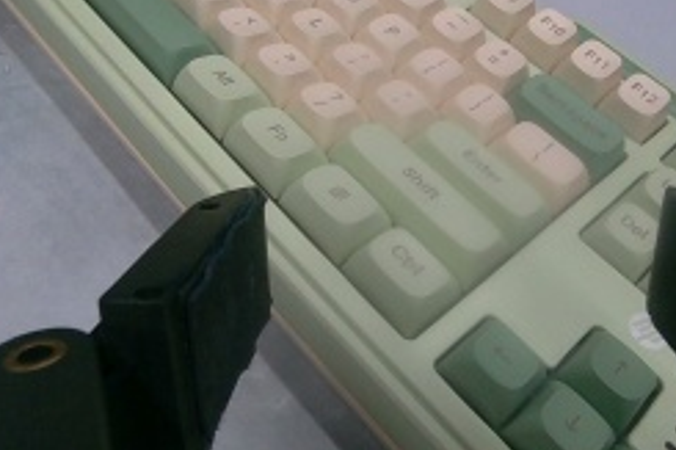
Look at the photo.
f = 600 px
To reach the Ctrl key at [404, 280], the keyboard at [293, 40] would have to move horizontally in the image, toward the right.
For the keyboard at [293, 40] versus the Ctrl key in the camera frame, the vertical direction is up.
